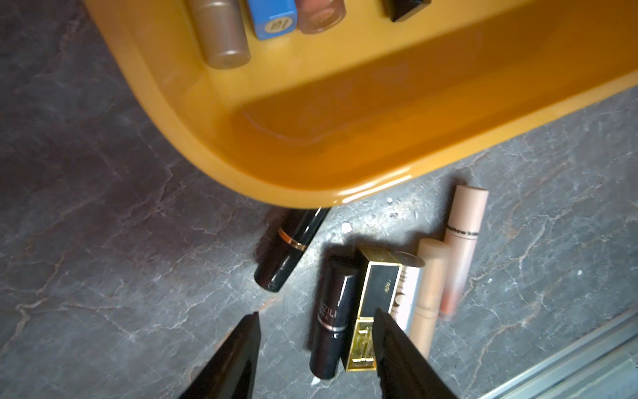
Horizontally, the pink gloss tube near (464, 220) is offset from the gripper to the right.
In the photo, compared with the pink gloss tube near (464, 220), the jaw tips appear lower.
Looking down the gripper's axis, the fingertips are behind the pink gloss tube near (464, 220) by 6 centimetres.
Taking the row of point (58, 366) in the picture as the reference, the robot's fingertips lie above it.
